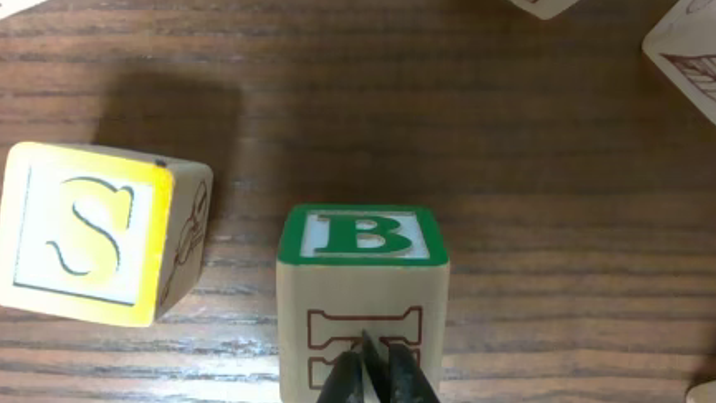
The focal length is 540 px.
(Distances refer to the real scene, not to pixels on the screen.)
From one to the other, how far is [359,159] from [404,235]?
0.027m

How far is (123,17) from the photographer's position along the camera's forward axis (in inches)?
4.80

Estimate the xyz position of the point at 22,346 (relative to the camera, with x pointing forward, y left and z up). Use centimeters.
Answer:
(12.7, 8.0, -3.4)

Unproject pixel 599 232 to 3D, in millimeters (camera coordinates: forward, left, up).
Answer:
(128, -58, -7)

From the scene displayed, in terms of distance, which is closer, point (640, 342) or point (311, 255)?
point (311, 255)

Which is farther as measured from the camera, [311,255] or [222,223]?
[222,223]

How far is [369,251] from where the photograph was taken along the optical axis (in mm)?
99

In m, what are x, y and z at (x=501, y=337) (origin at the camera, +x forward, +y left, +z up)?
(0.129, -0.035, -0.033)

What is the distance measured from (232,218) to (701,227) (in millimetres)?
112

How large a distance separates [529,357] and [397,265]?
56mm

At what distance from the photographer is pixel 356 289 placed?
0.094 metres

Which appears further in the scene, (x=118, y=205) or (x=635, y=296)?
(x=635, y=296)

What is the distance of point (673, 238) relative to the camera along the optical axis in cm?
12.8

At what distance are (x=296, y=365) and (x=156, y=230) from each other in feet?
0.115

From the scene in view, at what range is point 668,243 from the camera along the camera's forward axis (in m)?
0.128

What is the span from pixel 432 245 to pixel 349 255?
0.016 meters

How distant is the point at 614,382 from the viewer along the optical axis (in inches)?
5.13

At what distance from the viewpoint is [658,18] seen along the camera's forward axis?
12.4 cm

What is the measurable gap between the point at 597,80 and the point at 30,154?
12.0cm

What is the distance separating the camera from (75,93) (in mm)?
123

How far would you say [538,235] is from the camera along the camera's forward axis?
0.418ft
